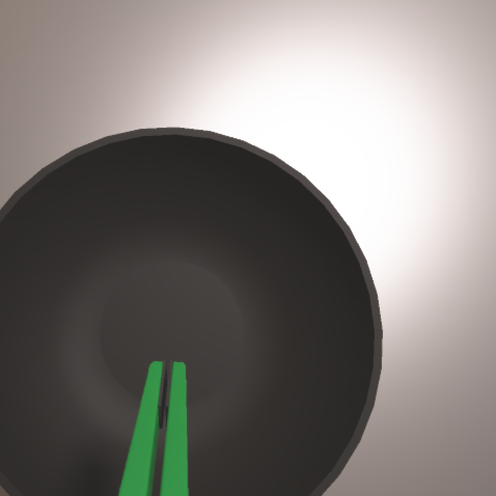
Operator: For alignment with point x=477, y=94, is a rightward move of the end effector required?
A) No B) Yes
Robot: B)
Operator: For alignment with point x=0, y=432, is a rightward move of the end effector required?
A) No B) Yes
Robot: A)
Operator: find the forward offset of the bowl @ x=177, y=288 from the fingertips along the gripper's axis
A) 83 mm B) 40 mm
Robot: A)
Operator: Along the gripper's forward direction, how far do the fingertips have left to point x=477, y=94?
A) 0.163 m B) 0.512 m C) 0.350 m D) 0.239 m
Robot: A)
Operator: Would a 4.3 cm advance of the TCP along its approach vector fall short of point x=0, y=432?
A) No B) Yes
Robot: A)
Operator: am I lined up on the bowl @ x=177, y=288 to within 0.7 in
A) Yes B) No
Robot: B)
